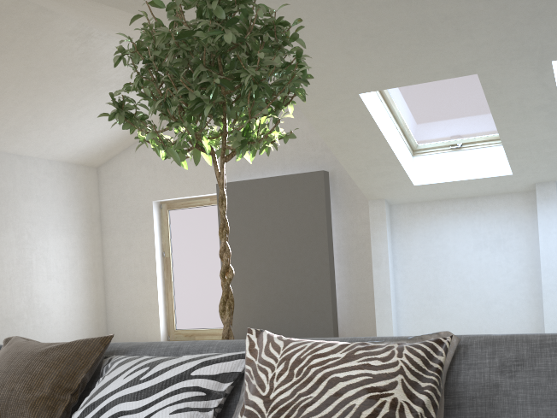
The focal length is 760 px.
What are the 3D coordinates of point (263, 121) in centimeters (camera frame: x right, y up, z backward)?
(-6, 34, -298)

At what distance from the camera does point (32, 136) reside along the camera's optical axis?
32.9 feet

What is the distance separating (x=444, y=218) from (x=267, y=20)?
239 inches

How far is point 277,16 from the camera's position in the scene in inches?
240

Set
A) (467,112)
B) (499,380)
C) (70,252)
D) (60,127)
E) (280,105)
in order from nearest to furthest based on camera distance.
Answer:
1. (499,380)
2. (280,105)
3. (467,112)
4. (60,127)
5. (70,252)

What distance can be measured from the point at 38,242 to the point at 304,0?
242 inches

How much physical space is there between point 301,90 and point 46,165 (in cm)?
854

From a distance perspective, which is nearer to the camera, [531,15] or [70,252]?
[531,15]

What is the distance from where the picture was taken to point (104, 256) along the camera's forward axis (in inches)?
462

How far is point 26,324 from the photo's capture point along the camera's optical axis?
10.1 meters

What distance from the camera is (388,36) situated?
617 cm

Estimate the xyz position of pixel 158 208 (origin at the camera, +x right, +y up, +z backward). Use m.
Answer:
(-1.82, 0.01, -11.51)

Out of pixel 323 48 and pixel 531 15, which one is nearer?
pixel 531 15

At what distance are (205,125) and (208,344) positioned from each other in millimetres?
804

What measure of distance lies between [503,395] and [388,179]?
6544mm

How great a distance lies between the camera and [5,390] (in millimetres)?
2350

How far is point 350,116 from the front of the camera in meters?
7.29

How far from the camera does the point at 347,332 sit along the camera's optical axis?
996 cm

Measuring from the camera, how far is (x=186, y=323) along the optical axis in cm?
1127

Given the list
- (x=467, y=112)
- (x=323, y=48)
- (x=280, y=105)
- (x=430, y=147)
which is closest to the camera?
(x=280, y=105)

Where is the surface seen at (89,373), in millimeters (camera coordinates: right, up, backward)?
(-609, -529, -2397)

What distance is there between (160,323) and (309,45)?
19.9ft
